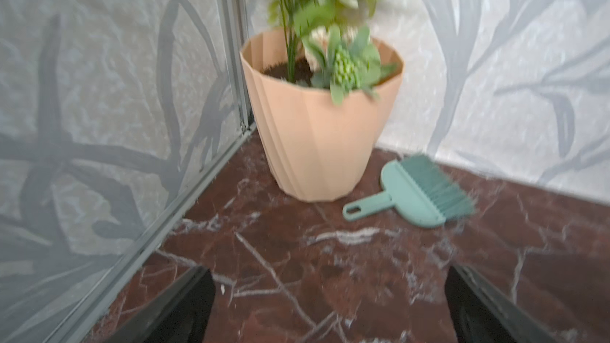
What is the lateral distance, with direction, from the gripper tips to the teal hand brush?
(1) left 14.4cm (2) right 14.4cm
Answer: 2
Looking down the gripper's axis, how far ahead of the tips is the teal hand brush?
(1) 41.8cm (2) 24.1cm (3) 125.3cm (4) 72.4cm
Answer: 2
